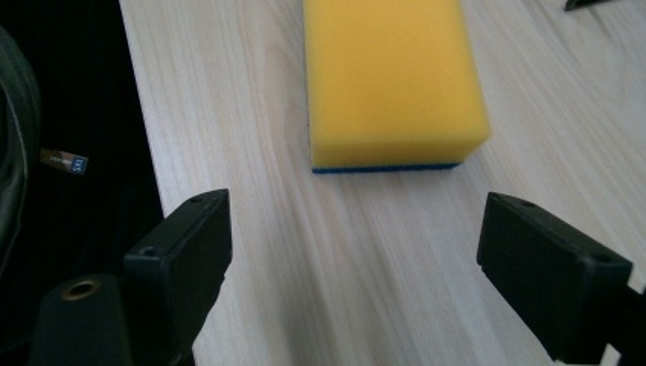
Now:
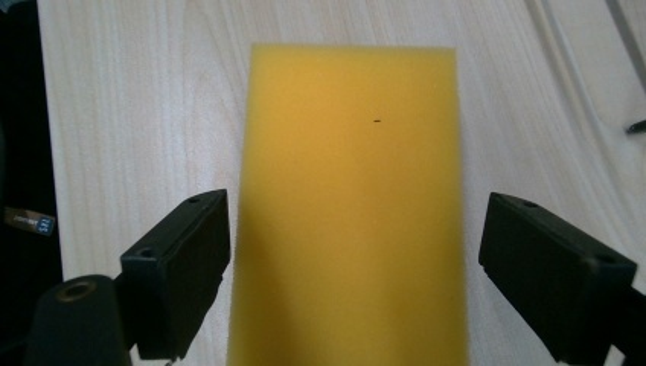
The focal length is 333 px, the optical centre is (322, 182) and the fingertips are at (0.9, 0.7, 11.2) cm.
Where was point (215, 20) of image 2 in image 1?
out of view
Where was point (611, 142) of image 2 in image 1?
[555, 16]
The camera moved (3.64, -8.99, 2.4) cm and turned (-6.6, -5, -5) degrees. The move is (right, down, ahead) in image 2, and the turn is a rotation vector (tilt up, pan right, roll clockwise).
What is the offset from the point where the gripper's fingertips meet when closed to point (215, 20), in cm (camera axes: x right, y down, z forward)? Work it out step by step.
In image 1: out of view, so can't triangulate
Depth: about 15.2 cm
Right of the camera = (x - centre x) * depth / focal length = (215 - 322) * 15.2 / 333 = -4.9 cm
Down from the camera = (y - centre y) * depth / focal length = (20 - 182) * 15.2 / 333 = -7.4 cm
From the fingertips = (right, down, depth) - fingertips = (-4.9, -7.4, 15.2) - (0.9, 0.7, 11.2) = (-5.8, -8.1, 4.0) cm
Between the fingers? no
